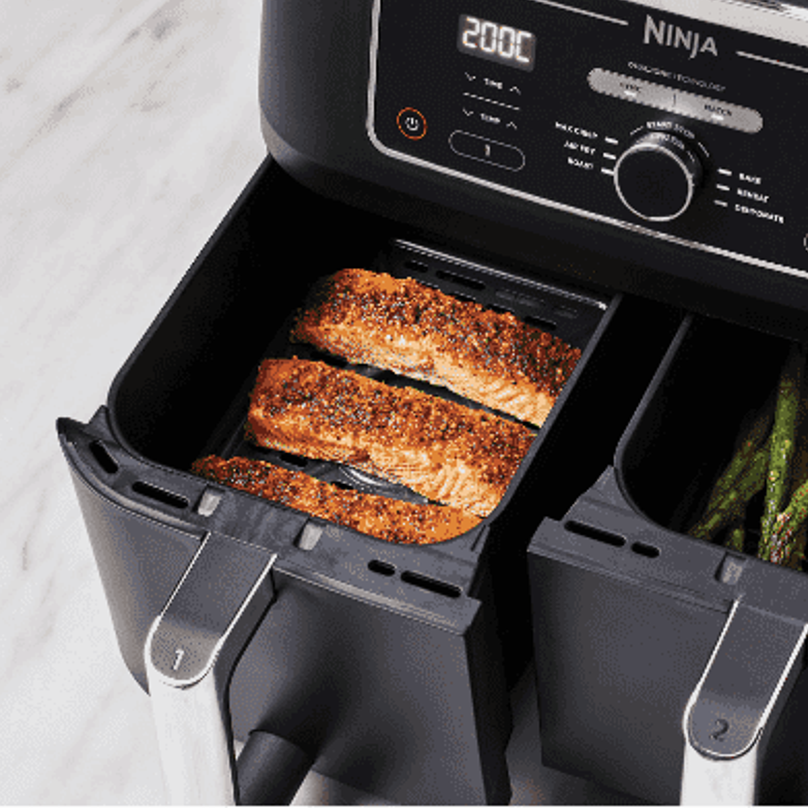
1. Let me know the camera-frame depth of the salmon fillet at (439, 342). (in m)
Approximately 1.21 m.
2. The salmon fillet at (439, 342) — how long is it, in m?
About 0.11 m.
